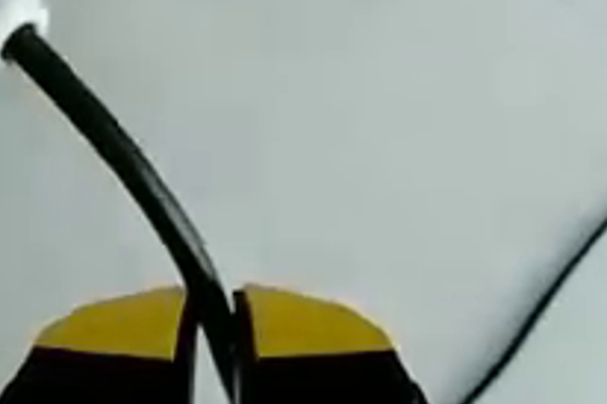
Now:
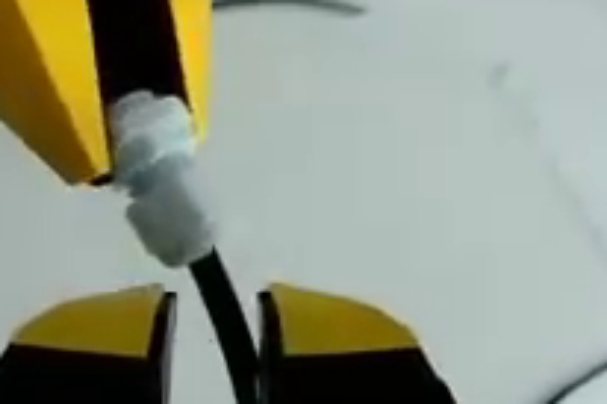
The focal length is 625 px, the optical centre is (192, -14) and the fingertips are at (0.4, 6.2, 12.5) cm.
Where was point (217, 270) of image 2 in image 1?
[62, 72]
